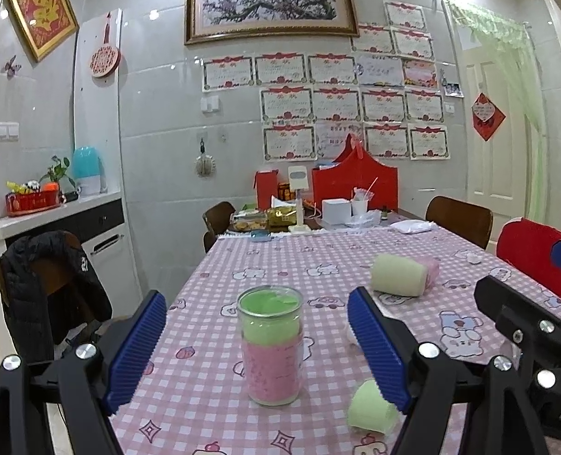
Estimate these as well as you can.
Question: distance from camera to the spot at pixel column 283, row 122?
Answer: 141.3 centimeters

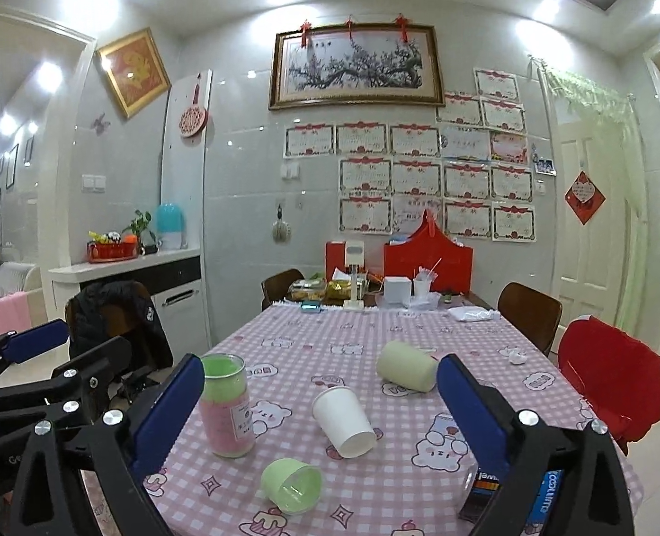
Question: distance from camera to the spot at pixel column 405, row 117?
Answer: 136.9 centimeters

